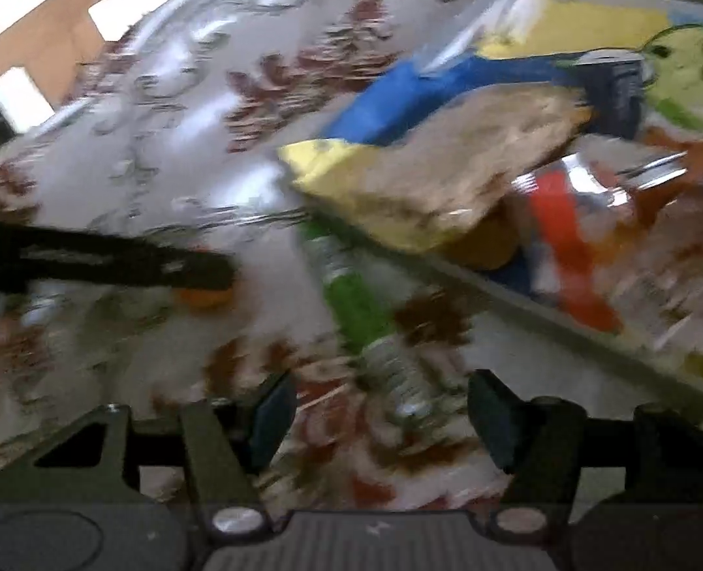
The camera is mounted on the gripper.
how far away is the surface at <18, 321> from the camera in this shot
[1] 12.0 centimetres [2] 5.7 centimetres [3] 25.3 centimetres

[3] 25.3 centimetres

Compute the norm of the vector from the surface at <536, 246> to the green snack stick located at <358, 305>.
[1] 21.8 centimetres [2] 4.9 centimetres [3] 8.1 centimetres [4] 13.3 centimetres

[3] 8.1 centimetres

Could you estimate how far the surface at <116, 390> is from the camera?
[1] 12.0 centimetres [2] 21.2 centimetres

[2] 21.2 centimetres

